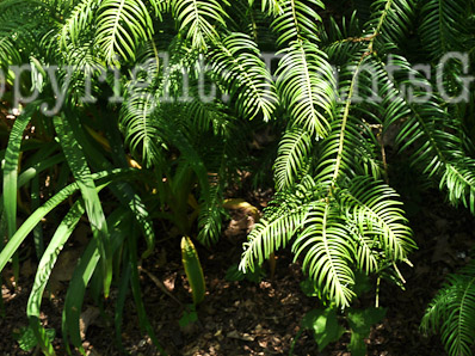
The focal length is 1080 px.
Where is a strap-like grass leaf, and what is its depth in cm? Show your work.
Position in the image: (87, 195)
Opposite edges: (61, 118), (106, 295)
Size in the image = √((106 − 61)² + (295 − 118)²) = 183 px
Actual size ≈ 25.3 cm
Depth = focal length × actual size / size in the image = 1080 × 25.3 / 183 = 149.3 cm
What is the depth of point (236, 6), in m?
1.334
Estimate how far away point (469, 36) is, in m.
1.328
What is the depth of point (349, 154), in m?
1.249
